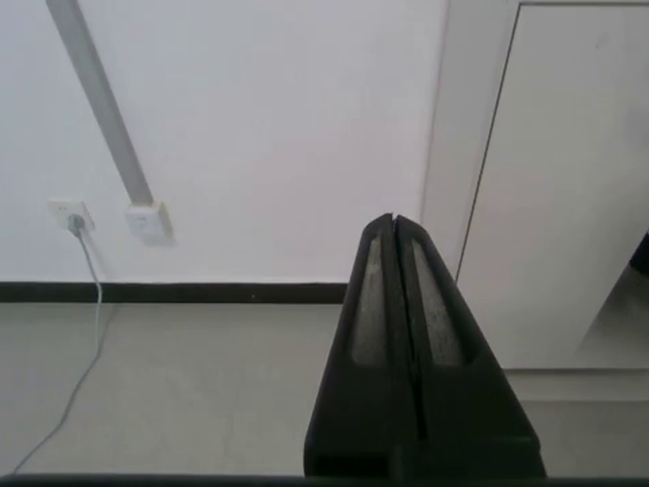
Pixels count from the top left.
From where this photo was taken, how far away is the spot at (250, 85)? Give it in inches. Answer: ~23.6 inches
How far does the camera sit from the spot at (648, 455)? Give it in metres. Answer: ~0.654 metres
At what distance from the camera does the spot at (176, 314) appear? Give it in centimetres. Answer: ~85.2 centimetres
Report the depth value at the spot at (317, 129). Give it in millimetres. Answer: ~634 millimetres
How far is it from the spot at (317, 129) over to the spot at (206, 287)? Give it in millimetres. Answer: ~380 millimetres
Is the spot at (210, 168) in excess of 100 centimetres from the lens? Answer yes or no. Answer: no
